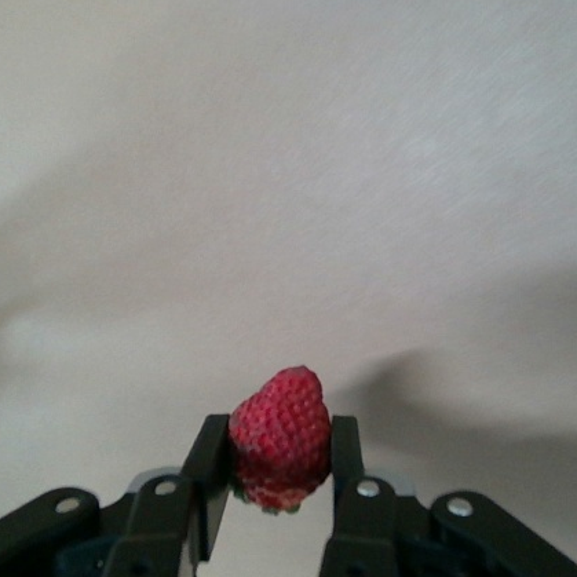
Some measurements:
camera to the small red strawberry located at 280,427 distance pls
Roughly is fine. about 14 centimeters
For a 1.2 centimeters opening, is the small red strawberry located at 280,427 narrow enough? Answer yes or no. no
